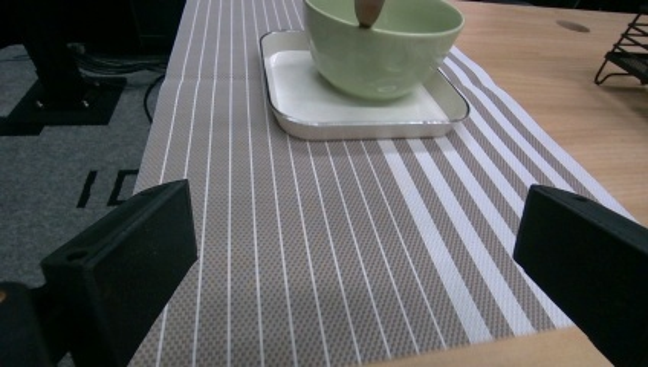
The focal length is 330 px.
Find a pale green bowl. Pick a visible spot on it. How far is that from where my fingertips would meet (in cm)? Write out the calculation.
Where the fingertips would meet: at (352, 205), depth: about 11.4 cm
Pale green bowl: at (375, 61), depth: about 22.3 cm
Ahead = object depth - fingertip depth = 22.3 - 11.4 = 10.9 cm
Right of the fingertips: about 2.5 cm
Down from the fingertips: about -8.9 cm
Distance = sqrt(ahead^2 + right^2 + down^2) = sqrt(10.9^2 + 2.5^2 + (-8.9)^2) = 14.3 cm
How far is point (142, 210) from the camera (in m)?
0.07
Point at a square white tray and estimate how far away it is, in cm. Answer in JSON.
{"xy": [320, 113], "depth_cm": 24.9}
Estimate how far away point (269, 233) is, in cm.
17.3
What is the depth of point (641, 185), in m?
0.24
